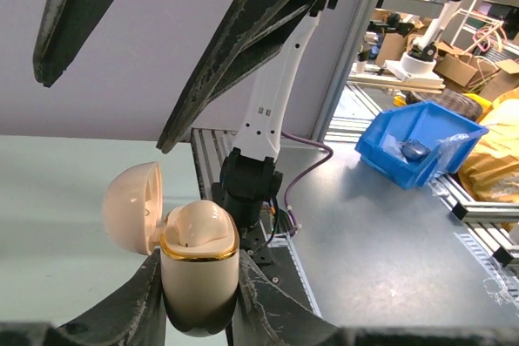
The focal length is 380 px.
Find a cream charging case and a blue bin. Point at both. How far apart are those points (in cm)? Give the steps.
Cream charging case: at (195, 235), depth ≈ 10.1 cm
Blue bin: at (423, 122), depth ≈ 90.4 cm
Difference in the image plane ≈ 57.2 cm
Depth difference = 90.4 - 10.1 = 80.3 cm
Straight-line distance = √(difference in the image plane² + depth difference²) = √(57.2² + 80.3²) = 98.6 cm
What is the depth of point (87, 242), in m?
0.566
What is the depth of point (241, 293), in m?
0.104
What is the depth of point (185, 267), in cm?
9.7
